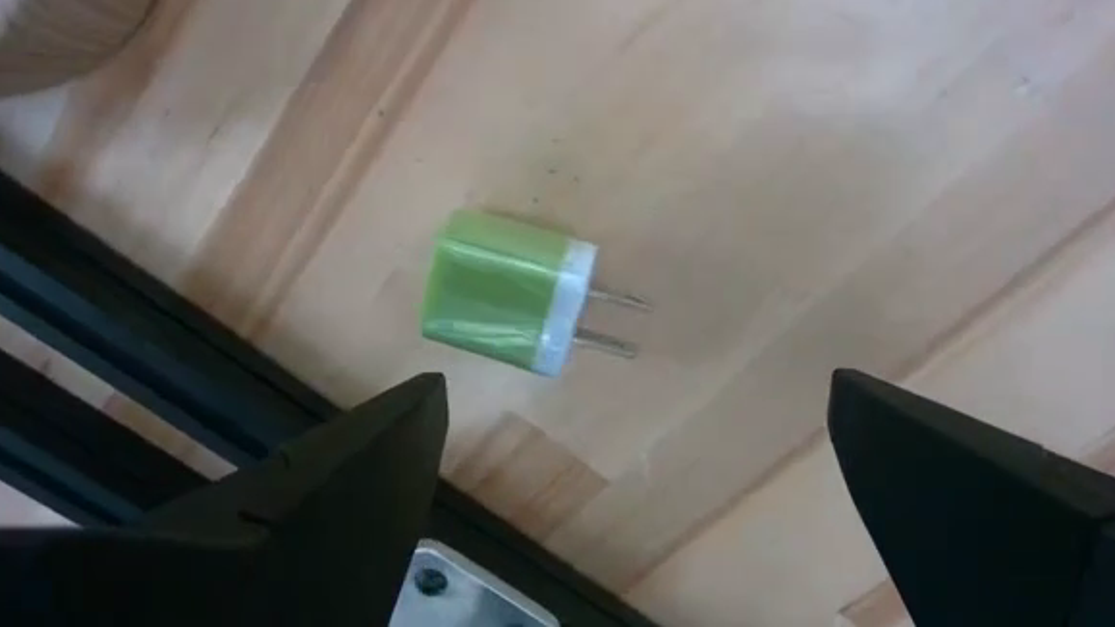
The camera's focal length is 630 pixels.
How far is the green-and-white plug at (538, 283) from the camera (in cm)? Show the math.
Physical size ≈ 3.3 cm
Opposite edges: (512, 366), (555, 230)
Size in pixels = √((555 − 512)² + (366 − 230)²) = 143 px
Distance = focal length × physical size / size in pixels = 630 × 3.3 / 143 = 14.5 cm
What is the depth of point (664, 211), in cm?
15.2
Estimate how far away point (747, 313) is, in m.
0.161
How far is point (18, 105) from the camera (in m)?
0.155
